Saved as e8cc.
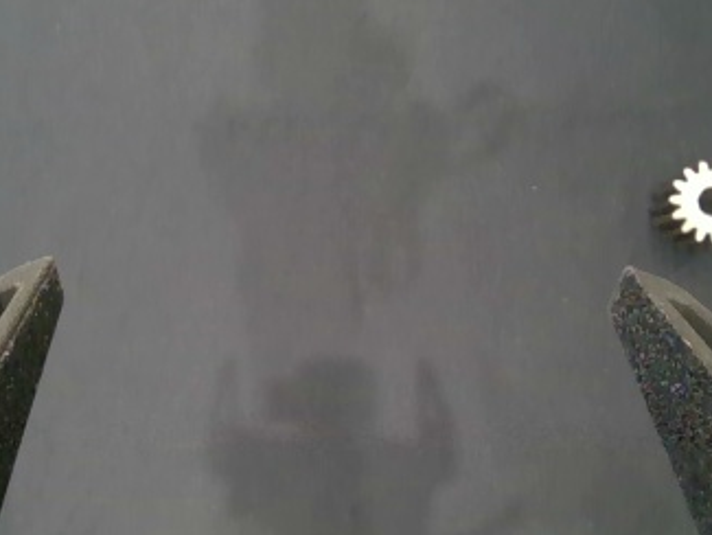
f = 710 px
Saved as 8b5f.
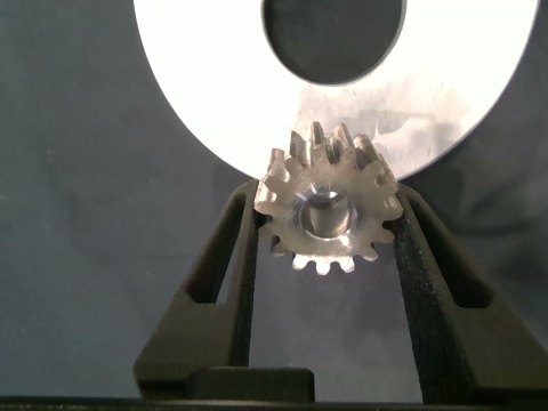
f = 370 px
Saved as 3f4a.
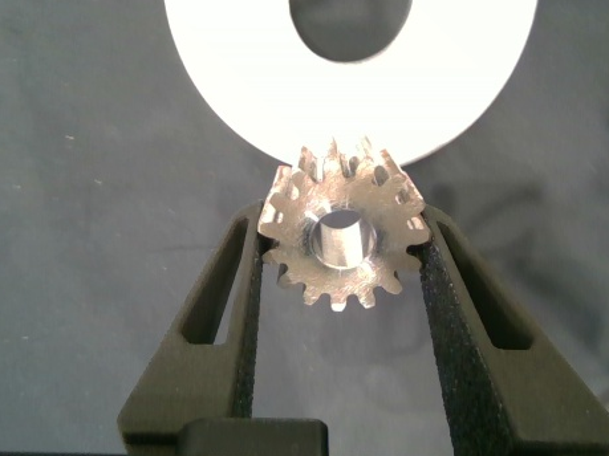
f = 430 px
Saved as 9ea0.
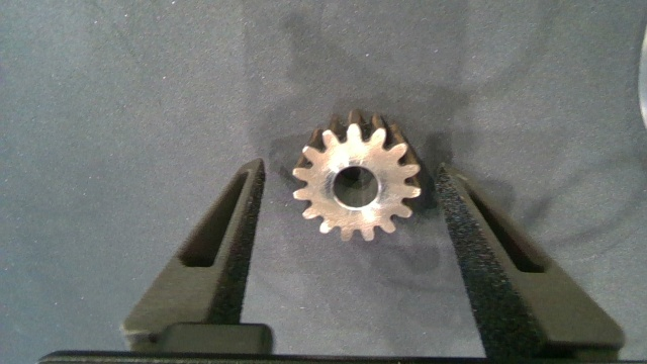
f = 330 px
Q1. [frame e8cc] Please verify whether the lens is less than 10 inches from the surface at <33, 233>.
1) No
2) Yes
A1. 1

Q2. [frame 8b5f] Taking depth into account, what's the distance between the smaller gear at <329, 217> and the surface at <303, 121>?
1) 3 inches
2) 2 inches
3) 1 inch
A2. 2

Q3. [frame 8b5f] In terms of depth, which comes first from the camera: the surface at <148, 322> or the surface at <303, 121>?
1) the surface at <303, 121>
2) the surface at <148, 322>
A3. 1

